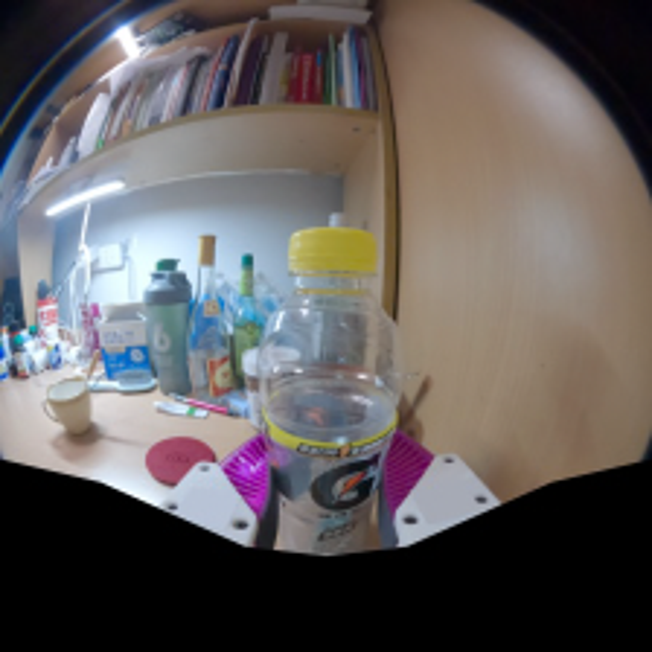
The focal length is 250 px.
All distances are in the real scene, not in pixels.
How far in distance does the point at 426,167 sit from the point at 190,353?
44.2cm

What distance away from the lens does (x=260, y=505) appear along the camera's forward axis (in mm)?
71

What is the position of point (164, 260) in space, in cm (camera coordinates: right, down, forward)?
(-34.2, -13.4, 44.1)

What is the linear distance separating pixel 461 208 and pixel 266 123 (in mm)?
317

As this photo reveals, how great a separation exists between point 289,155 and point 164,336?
1.374 ft

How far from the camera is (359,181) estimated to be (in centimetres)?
42.2

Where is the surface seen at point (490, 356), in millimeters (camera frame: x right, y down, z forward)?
(123, 24, 163)

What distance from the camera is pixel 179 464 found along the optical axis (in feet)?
0.74

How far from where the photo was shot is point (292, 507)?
96 mm

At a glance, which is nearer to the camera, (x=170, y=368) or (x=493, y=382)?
(x=493, y=382)

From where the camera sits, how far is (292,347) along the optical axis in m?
0.09

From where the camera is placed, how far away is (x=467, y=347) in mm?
193

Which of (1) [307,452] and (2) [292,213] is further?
(2) [292,213]

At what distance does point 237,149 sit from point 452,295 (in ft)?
1.48

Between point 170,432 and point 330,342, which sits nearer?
point 330,342

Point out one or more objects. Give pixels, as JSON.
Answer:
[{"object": "white cup", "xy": [68, 406]}]

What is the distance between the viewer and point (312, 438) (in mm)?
81

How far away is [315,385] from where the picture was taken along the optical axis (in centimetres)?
8.2
